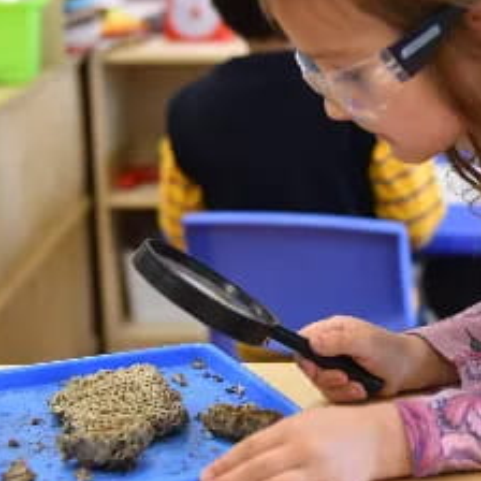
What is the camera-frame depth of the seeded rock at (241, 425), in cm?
78.4
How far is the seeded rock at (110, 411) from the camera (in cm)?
78.4
